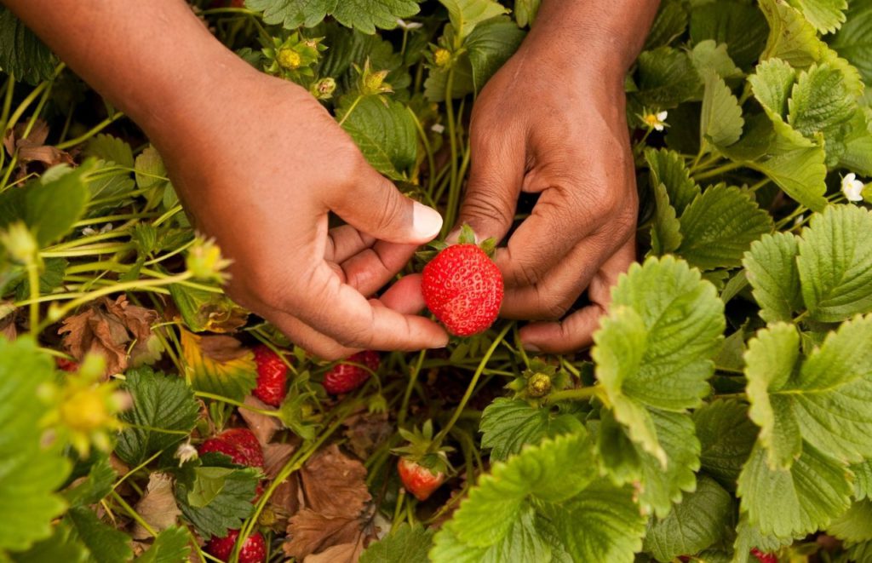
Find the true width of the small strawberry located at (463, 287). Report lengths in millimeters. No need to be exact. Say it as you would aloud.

thirty-six millimetres

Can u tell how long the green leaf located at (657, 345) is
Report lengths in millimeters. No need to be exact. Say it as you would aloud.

seventy-eight millimetres

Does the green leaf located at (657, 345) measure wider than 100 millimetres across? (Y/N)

N

